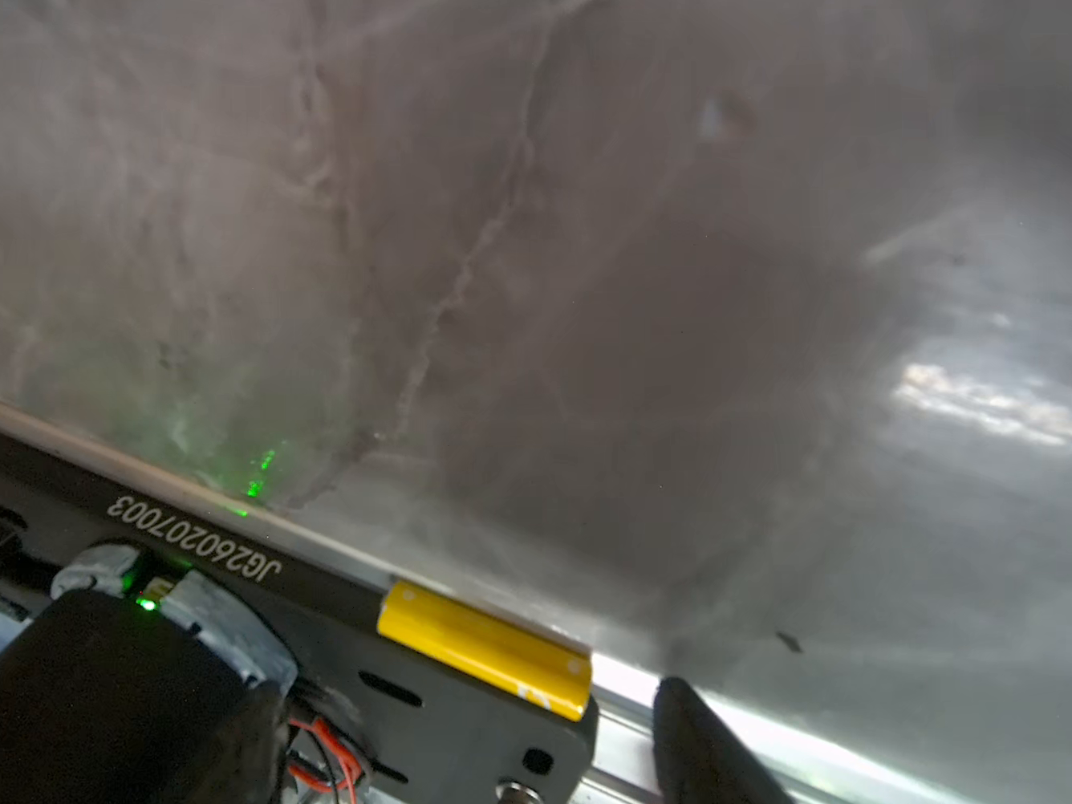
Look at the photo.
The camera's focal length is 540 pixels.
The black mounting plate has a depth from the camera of 0.130 meters.
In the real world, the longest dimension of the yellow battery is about 0.044 meters.
